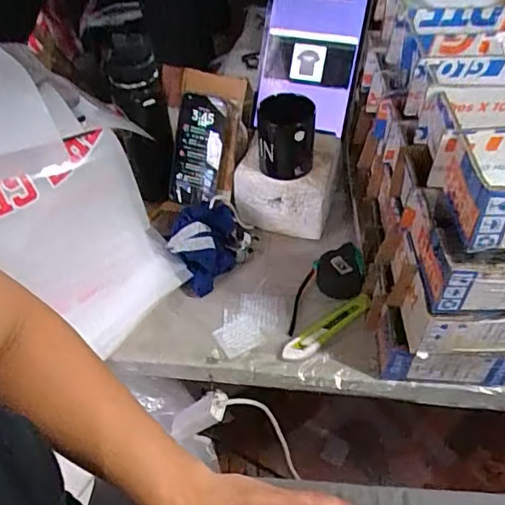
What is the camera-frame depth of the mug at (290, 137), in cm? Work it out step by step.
Opposite edges: (286, 93), (286, 180)
True size across the view: about 12.8 cm
Size in pixels = 180 - 93 = 87 px
Focal length: about 520 px
Depth = focal length * true size / size in pixels = 520 * 12.8 / 87 = 76.5 cm
